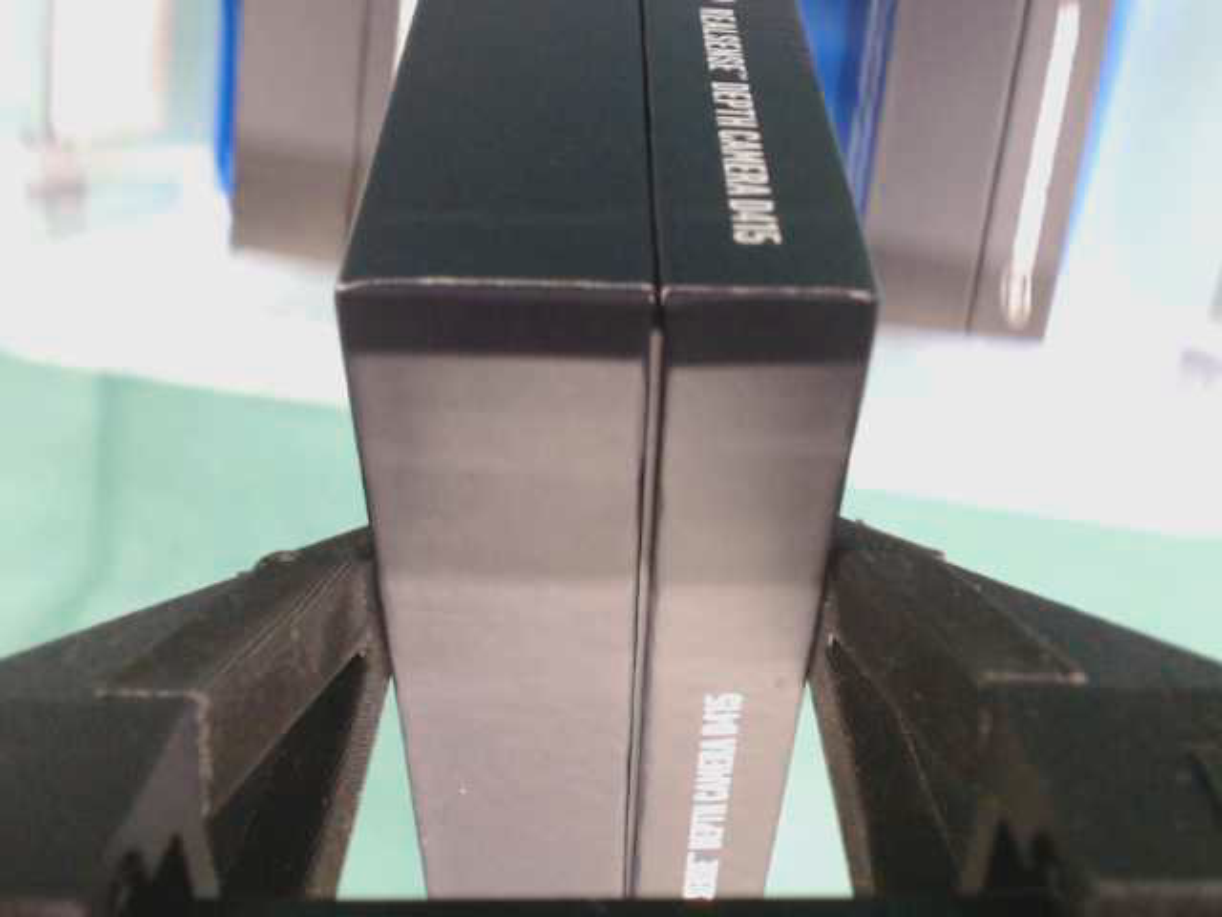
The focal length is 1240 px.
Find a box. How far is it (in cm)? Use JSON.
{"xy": [611, 575], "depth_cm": 12.7}
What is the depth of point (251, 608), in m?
0.109
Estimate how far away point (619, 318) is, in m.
0.104
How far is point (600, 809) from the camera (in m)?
0.156
